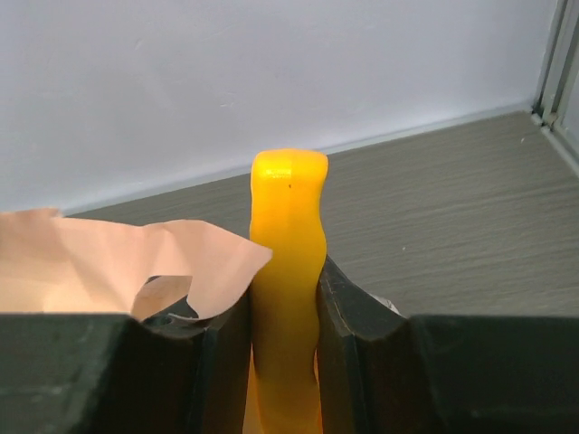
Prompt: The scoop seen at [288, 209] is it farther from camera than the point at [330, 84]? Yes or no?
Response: no

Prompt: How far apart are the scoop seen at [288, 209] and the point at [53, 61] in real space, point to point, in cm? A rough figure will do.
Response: 53

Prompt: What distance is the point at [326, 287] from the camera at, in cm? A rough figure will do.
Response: 10

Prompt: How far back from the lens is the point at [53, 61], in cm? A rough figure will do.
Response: 47

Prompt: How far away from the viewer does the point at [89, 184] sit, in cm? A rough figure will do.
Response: 63

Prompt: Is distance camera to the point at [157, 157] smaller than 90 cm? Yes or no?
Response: yes

